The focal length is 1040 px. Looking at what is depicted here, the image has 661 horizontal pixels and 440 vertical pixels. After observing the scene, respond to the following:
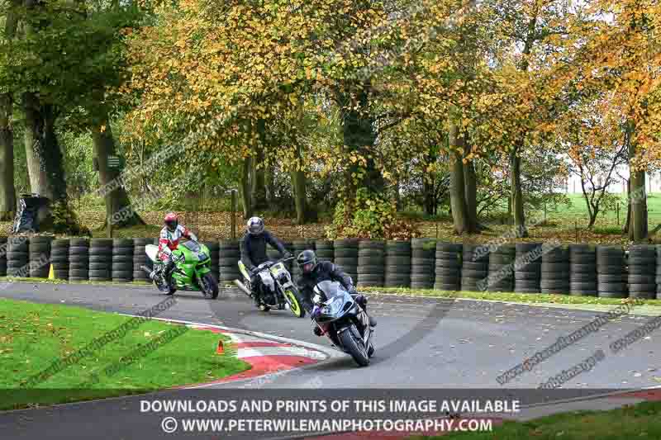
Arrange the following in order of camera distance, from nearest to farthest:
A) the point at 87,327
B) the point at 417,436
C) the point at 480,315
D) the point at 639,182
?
the point at 417,436 < the point at 87,327 < the point at 480,315 < the point at 639,182

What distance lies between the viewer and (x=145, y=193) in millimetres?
54500

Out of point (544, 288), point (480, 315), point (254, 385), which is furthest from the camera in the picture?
point (544, 288)

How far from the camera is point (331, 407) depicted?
10727 mm

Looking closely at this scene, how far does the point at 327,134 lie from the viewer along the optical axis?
136ft

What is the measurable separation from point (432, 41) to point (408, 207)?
2139 cm

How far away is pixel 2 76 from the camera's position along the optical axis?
1396 inches

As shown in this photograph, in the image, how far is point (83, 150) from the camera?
206ft

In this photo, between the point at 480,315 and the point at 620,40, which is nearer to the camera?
the point at 480,315

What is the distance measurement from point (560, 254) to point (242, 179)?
25.1 metres

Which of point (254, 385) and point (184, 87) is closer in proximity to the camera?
point (254, 385)

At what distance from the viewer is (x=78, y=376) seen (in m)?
12.6

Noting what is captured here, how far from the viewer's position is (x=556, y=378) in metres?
12.7

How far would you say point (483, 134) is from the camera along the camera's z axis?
103 feet

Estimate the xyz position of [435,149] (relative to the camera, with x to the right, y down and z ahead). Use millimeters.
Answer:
(3344, -2273, 33250)

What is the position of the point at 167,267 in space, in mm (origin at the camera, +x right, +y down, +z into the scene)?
(-3596, 1038, 22906)

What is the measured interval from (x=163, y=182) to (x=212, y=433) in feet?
134

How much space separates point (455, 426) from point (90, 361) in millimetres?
5929

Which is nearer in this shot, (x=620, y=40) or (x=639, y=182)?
(x=620, y=40)

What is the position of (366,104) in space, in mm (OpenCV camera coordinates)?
(1065, -3428, 30797)

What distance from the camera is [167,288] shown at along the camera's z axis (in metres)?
23.3

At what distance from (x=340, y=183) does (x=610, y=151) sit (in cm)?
1216

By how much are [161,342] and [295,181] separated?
3014 cm
